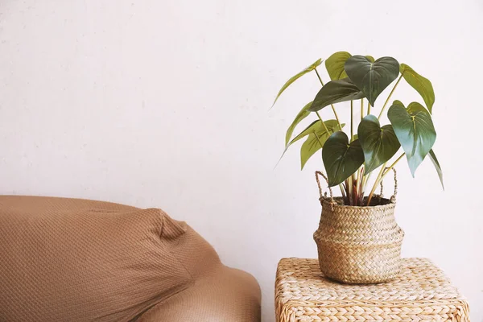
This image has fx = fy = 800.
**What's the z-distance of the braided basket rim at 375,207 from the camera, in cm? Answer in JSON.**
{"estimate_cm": 206.6}

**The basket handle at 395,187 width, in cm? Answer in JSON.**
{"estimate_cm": 4.3}

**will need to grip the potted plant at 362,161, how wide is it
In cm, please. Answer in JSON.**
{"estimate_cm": 39.4}

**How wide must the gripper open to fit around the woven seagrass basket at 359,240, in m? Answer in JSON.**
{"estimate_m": 0.233}

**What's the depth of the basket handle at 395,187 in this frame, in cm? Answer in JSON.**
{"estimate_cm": 215.1}

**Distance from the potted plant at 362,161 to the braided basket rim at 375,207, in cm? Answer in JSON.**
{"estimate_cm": 15.8}

